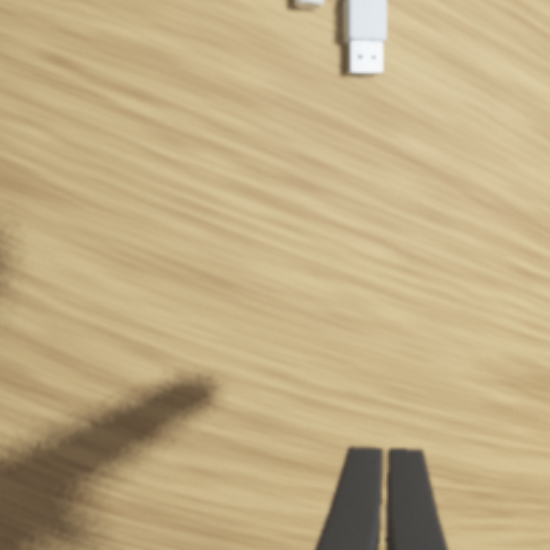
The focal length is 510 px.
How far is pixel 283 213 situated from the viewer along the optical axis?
0.615ft

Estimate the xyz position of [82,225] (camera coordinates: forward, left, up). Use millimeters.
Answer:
(182, 72, 17)

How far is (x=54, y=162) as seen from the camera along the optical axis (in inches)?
6.93

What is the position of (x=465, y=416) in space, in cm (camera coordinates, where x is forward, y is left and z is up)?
(21.3, -8.4, -6.5)

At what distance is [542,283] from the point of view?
0.20 meters

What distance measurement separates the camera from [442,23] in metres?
0.18

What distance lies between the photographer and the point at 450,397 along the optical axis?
0.691 ft

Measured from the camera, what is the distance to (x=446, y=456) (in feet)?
0.71

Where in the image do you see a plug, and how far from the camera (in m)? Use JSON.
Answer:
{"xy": [364, 27], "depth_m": 0.165}

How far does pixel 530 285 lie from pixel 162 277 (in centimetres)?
15.4

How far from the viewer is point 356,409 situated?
20.7 cm

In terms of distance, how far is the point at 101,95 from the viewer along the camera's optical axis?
0.17m

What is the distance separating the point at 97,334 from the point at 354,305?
0.334ft
